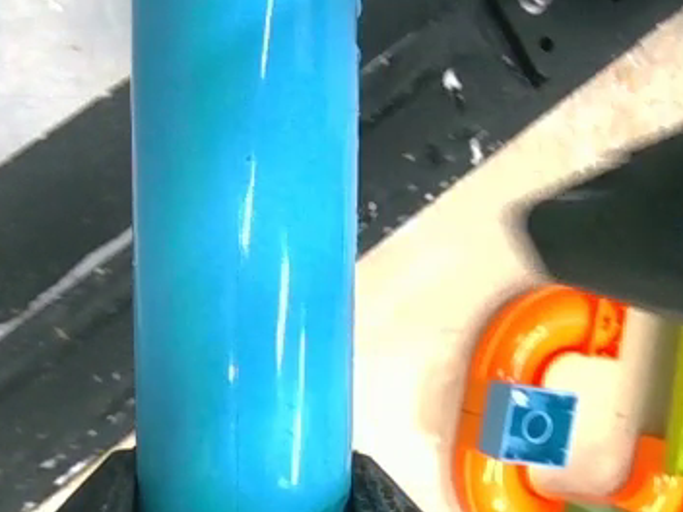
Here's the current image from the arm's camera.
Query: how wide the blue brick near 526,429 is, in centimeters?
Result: Approximately 3.7 cm.
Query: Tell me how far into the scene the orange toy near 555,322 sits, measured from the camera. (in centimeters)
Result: Approximately 36.5 cm.
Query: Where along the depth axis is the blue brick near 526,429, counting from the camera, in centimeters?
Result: Approximately 34.9 cm.
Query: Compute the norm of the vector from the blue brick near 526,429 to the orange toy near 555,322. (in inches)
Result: Approximately 2.0 in.
